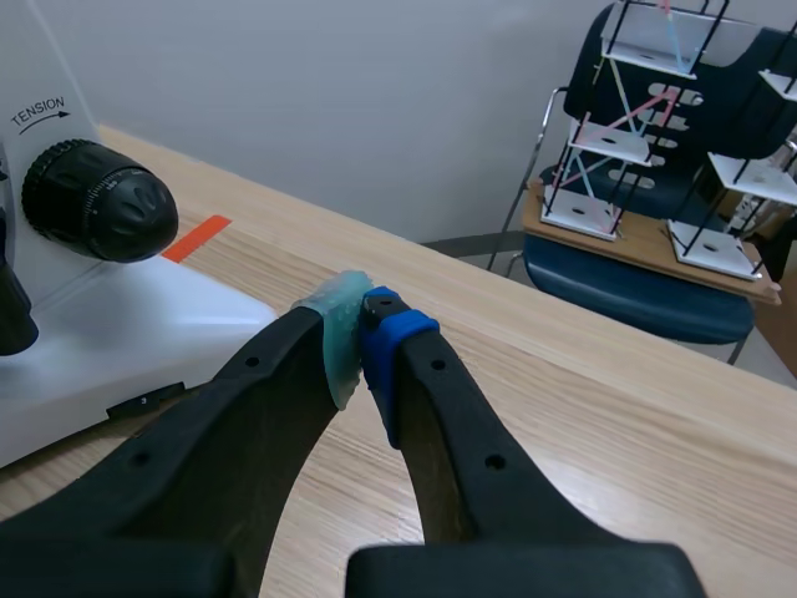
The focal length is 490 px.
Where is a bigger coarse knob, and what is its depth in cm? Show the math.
Pixel: (56, 175)
Edges: (77, 253), (124, 155)
Size in pixels = √((124 − 77)² + (253 − 155)²) = 109 px
Real size ≈ 5.4 cm
Distance = focal length × real size ÷ size in pixels = 490 × 5.4 ÷ 109 = 24.3 cm
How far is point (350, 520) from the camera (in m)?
0.273
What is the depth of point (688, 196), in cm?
118.4
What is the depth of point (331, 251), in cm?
44.2
